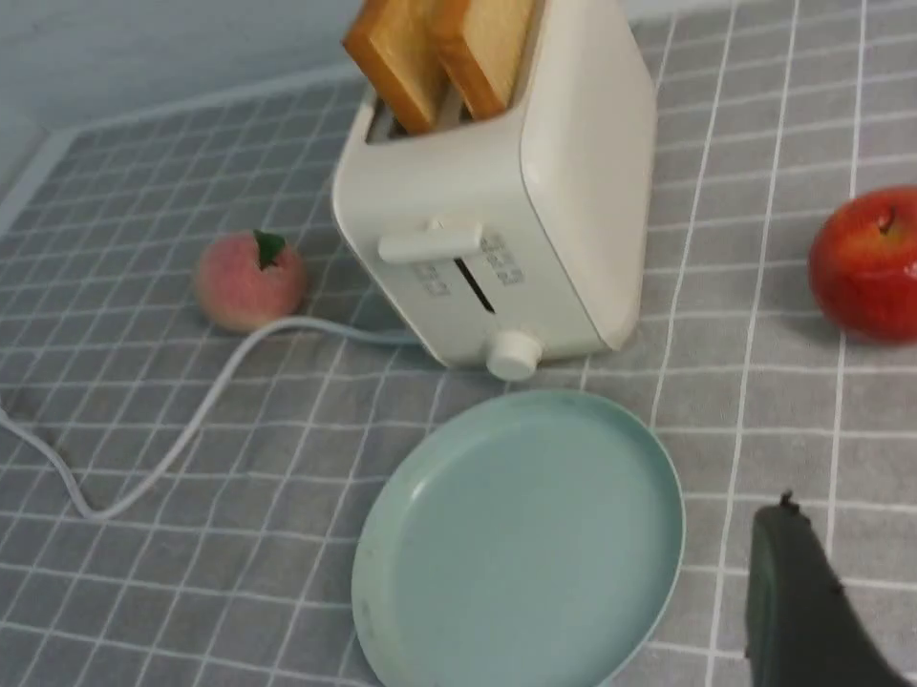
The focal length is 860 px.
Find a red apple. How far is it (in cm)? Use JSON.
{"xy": [896, 254], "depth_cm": 40.6}
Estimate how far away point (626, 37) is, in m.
0.543
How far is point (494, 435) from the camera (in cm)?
51.6
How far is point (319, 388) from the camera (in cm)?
60.7
